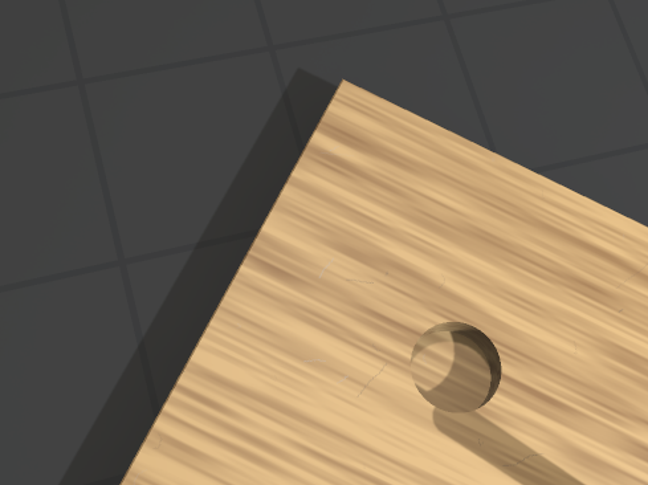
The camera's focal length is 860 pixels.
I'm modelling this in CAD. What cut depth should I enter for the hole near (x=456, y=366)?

1.0 cm.

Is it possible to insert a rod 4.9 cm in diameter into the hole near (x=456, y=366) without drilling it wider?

No.

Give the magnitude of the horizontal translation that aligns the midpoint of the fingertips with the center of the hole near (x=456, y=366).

6.0 cm.

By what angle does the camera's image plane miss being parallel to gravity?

69 degrees.

